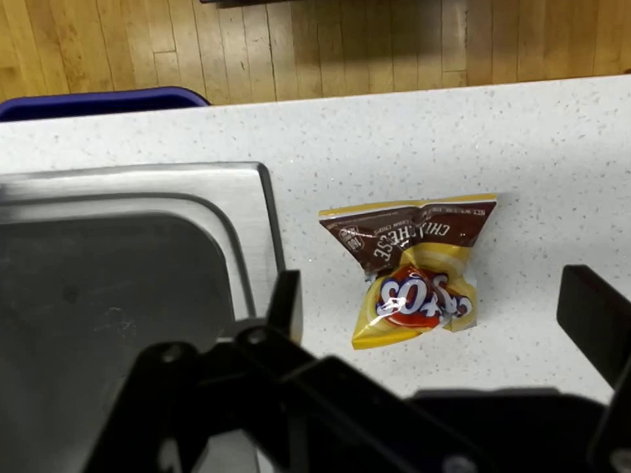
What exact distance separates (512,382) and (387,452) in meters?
0.386

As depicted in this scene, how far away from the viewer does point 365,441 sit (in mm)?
77

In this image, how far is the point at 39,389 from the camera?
24.57 inches

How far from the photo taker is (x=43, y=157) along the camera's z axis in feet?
1.272

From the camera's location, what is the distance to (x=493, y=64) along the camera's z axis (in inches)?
44.56

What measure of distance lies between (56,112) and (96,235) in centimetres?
37.5

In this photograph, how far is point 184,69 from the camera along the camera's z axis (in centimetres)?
121.5

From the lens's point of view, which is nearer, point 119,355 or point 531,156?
point 531,156

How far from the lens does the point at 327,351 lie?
424 millimetres

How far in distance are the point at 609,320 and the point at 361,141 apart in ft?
0.850

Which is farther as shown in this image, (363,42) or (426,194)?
(363,42)

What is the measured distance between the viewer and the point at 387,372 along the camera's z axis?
1.389 ft

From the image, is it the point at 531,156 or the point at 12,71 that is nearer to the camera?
the point at 531,156

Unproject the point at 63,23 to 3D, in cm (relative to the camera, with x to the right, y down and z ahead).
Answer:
(-61.4, -52.0, 121.3)

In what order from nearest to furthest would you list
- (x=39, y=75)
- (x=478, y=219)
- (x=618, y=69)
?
(x=478, y=219)
(x=618, y=69)
(x=39, y=75)

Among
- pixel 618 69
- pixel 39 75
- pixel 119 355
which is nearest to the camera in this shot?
pixel 119 355

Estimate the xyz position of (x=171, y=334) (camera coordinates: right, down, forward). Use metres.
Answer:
(-0.163, 0.112, 0.559)

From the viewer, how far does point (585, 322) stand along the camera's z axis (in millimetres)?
140

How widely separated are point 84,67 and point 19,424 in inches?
36.10

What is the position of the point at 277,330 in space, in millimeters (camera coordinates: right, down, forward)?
(-9, 23, 120)

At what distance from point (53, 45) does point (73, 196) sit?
1055 mm

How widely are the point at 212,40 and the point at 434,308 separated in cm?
104.9

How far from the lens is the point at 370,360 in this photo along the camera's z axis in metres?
0.422
